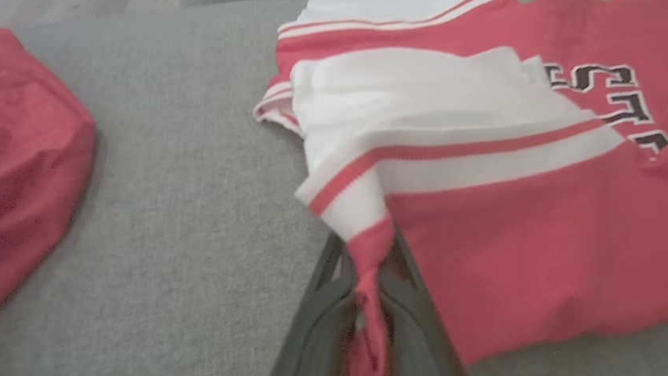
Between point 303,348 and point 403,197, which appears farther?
point 403,197

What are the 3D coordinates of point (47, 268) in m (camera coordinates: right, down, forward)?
(-0.106, 0.030, 0.150)

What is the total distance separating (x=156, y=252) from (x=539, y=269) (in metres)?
0.135

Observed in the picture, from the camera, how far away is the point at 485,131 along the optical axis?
0.114 m

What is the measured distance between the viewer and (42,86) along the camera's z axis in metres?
0.197

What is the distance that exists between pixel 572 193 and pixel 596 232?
0.015 m

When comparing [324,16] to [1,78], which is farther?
[324,16]

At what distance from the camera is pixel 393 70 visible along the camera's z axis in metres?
0.158

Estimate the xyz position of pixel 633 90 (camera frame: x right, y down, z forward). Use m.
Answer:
(0.163, -0.054, 0.197)

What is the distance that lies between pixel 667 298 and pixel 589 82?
13.0 centimetres

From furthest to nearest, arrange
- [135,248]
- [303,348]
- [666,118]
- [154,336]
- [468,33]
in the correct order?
[468,33], [666,118], [135,248], [154,336], [303,348]

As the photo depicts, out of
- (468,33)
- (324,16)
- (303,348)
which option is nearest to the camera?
(303,348)

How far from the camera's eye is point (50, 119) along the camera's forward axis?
0.181 m

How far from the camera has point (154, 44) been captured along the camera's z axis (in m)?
0.265

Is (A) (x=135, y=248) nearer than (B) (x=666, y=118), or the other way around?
(A) (x=135, y=248)

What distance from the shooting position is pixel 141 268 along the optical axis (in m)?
0.148

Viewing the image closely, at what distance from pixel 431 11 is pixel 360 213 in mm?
221

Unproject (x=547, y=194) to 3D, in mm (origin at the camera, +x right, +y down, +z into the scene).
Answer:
(68, 2, 119)

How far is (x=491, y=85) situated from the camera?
0.466 ft

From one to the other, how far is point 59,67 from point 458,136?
0.255 metres

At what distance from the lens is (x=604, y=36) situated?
23.4 centimetres

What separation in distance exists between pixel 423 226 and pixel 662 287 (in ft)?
0.291

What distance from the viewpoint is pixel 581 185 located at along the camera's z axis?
123mm
